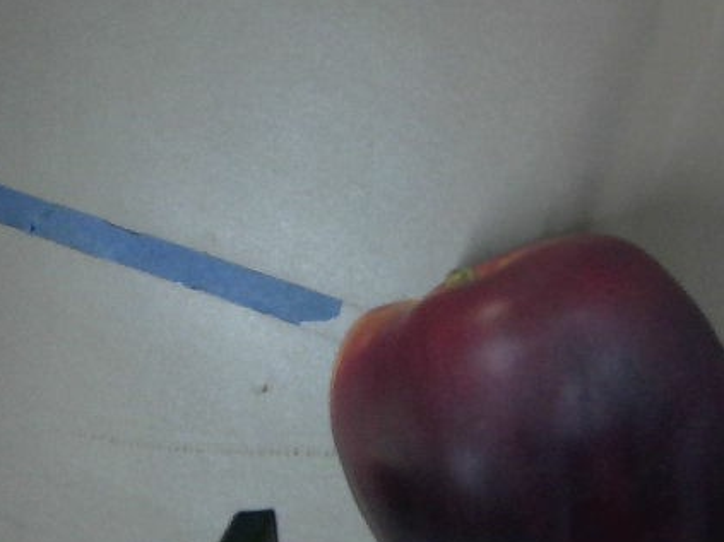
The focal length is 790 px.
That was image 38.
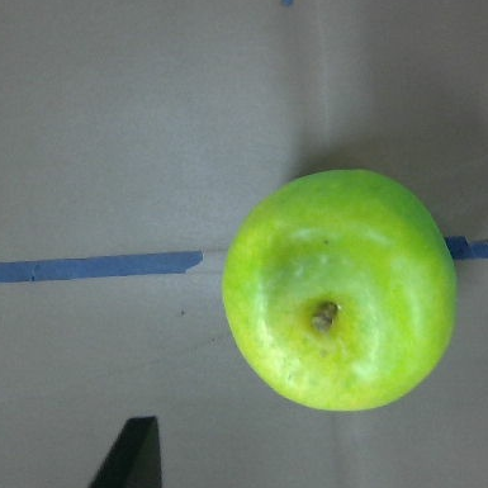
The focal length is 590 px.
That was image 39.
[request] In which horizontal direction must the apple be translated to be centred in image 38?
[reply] left
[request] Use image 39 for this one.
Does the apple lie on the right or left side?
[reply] right
